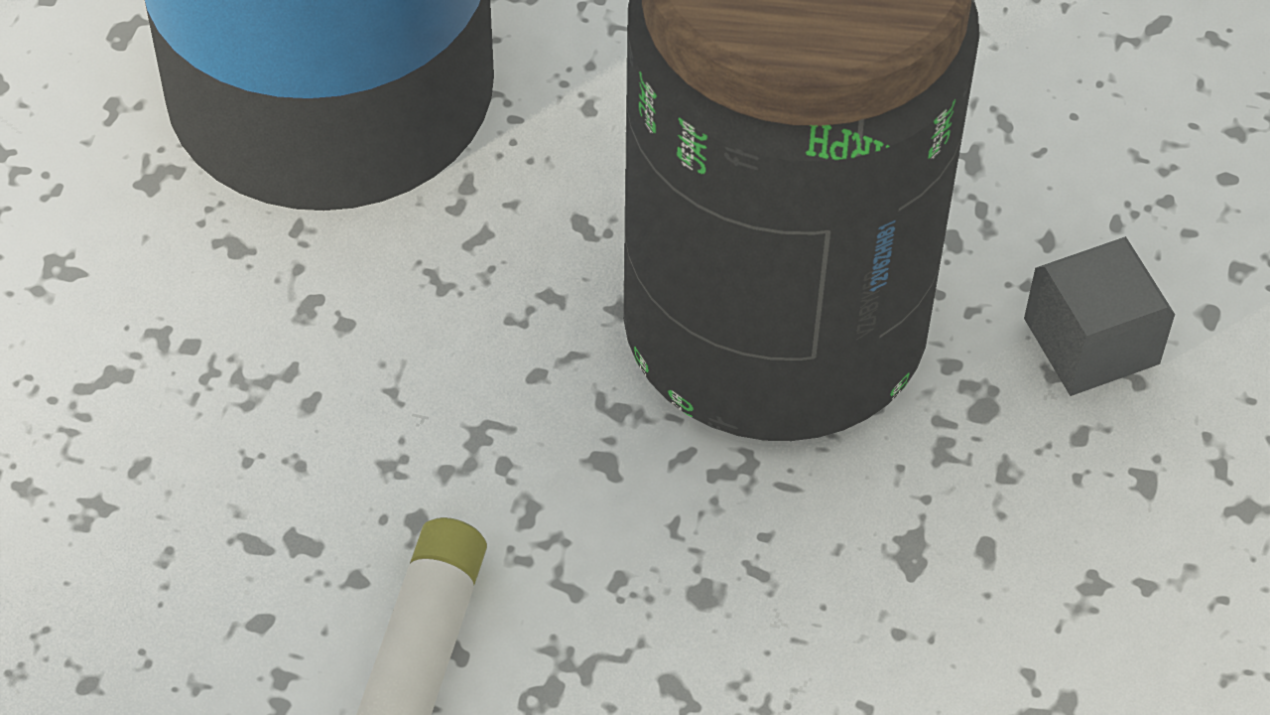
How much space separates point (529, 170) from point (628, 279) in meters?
0.06

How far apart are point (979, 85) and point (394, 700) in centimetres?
20.9

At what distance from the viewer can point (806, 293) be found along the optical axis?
54.5cm

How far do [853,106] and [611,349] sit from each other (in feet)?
0.41

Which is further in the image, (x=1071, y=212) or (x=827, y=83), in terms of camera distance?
(x=1071, y=212)

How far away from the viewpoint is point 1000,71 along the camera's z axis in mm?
654

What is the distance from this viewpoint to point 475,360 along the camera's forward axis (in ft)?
1.99

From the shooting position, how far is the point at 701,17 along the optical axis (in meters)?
0.50

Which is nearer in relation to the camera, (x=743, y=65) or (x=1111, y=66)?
(x=743, y=65)

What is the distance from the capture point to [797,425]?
585 mm

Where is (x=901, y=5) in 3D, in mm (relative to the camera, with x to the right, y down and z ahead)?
(48, -63, 504)

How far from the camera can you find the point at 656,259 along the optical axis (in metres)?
0.56

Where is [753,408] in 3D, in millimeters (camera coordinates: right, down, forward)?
(24, 11, 580)

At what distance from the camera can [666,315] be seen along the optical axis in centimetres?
57.0

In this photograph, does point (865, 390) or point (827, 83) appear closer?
point (827, 83)

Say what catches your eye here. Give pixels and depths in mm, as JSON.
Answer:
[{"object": "block", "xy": [1098, 316], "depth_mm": 589}]

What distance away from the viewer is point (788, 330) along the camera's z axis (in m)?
0.56
